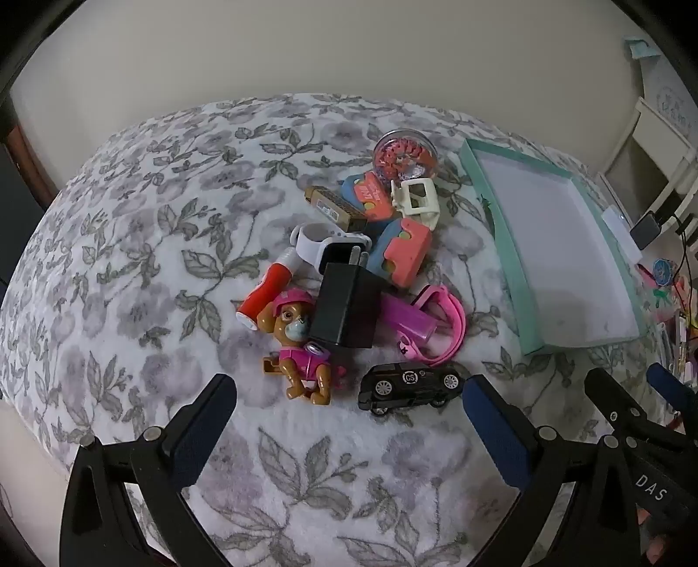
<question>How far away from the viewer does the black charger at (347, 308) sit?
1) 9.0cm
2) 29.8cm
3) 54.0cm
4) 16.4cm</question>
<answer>4)</answer>
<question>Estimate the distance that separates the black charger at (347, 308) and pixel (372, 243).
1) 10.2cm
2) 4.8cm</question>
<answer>1)</answer>
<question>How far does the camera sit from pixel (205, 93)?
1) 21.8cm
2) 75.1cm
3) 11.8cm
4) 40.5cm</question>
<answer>4)</answer>
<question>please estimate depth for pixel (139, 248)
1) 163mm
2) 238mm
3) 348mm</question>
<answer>2)</answer>
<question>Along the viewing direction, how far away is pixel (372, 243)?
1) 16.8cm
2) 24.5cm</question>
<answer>2)</answer>
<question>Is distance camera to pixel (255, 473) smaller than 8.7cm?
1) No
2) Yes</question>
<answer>1)</answer>
